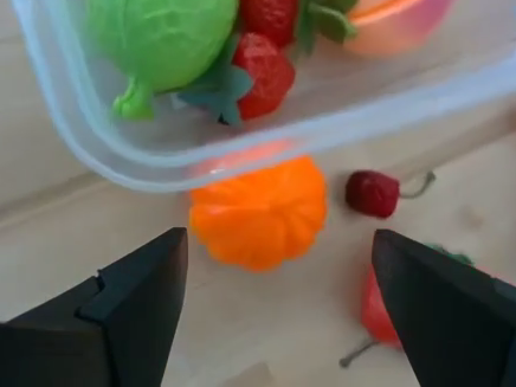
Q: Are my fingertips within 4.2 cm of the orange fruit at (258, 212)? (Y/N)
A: Y.
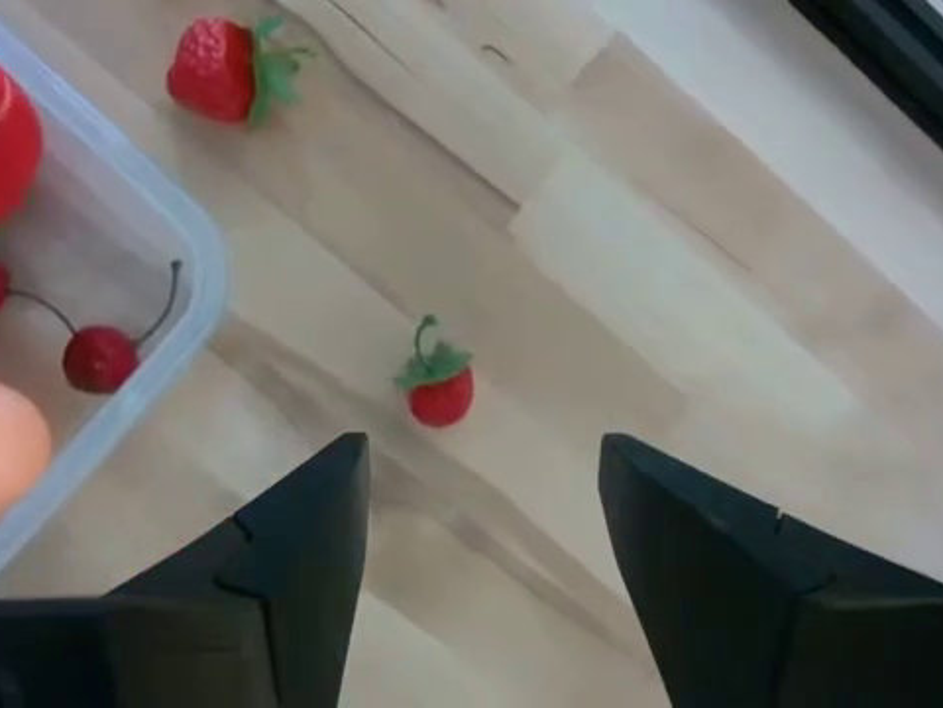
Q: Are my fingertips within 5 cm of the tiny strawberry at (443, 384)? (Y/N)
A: N.
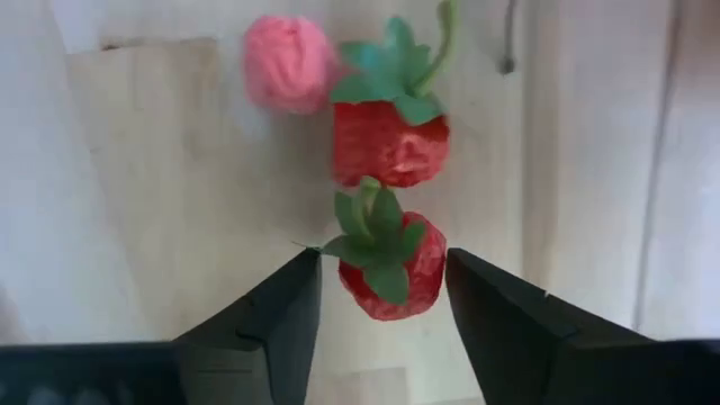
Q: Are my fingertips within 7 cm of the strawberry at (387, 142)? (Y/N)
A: Y.
